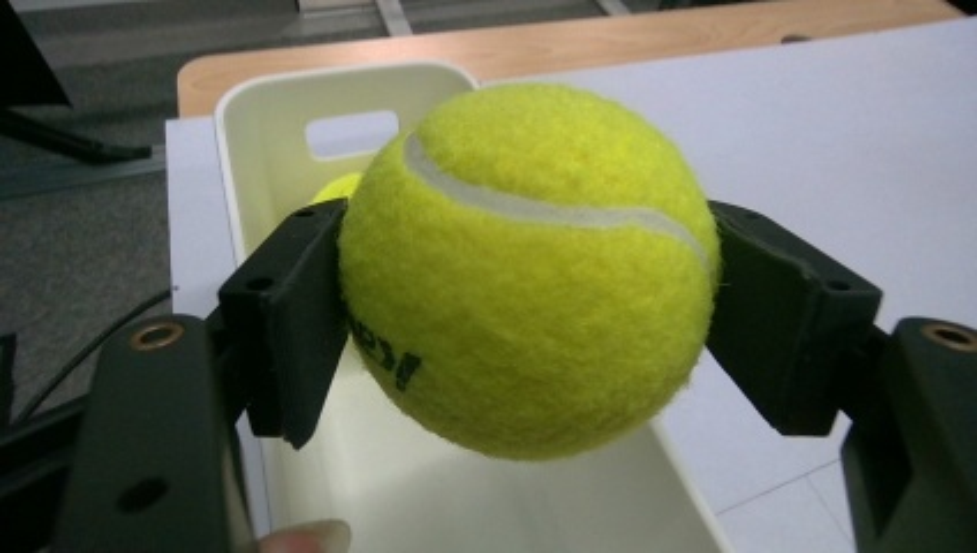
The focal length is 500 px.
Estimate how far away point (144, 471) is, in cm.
5.2
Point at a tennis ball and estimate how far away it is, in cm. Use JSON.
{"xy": [531, 243], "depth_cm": 7.3}
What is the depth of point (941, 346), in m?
0.07
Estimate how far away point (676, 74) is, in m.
0.40
